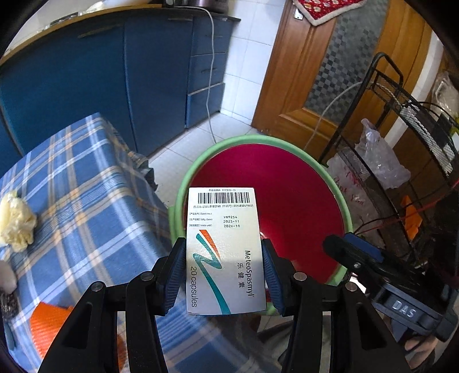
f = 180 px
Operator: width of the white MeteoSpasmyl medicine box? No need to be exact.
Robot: 2 in
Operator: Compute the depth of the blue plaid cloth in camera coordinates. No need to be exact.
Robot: 5 in
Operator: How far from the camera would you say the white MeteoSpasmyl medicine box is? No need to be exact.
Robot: 4 in
